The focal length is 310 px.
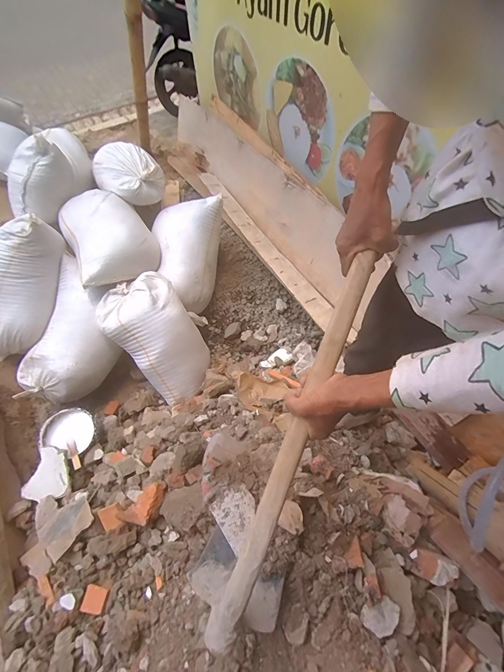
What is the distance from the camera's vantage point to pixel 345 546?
64.5cm

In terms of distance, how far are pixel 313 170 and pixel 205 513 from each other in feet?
4.47

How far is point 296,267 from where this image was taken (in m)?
1.44

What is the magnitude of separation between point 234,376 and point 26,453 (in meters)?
0.83

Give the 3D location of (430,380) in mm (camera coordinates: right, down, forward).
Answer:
(187, 46, 325)

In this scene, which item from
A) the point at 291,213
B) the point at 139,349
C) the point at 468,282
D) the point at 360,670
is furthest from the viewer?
the point at 291,213

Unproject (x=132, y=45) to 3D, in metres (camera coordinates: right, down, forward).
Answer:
(-0.501, -1.220, 1.302)

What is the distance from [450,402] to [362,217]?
265 millimetres

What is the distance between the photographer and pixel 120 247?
3.823 feet

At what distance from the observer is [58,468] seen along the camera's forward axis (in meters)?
0.99

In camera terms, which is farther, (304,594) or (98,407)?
(98,407)

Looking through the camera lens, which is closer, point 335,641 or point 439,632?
point 335,641

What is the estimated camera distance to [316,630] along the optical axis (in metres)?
0.58

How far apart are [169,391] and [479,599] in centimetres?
103.9

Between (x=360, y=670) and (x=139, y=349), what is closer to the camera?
(x=360, y=670)

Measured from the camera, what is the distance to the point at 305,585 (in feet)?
2.03

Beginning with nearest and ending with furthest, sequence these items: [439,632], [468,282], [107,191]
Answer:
[468,282], [439,632], [107,191]

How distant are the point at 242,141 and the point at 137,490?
1.62 m

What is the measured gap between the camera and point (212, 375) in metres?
1.17

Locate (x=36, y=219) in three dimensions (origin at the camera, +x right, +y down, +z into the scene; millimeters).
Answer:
(-741, -399, 1066)

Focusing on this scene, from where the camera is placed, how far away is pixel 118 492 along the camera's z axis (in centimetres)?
89.8

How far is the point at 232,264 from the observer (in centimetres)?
160.3

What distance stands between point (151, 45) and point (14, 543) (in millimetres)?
2851
